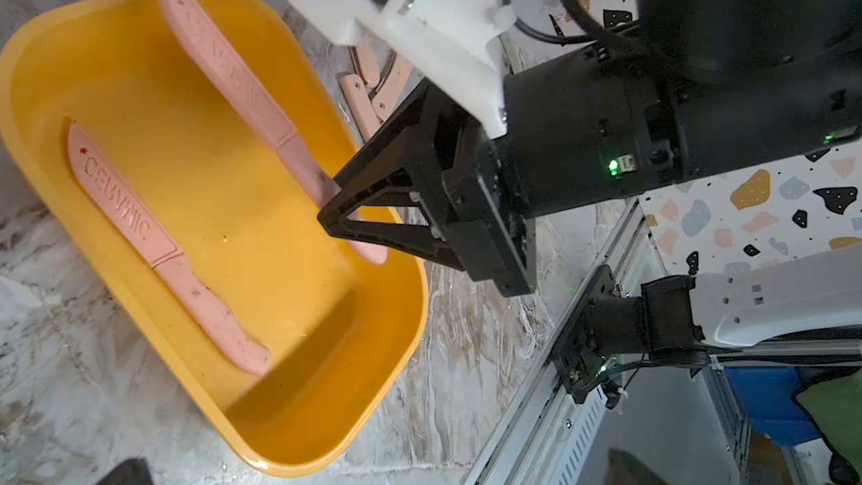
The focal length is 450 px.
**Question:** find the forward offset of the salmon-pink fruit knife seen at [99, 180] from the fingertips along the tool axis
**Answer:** 16.7 cm.

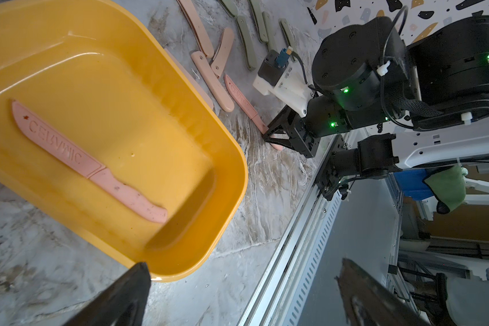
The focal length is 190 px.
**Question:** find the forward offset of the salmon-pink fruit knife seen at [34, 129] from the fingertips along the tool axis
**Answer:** 10.5 cm.

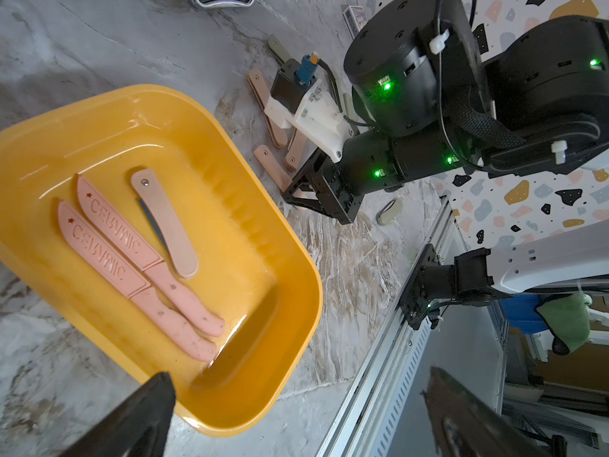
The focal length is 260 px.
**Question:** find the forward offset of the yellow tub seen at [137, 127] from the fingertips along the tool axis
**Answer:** 17.0 cm.

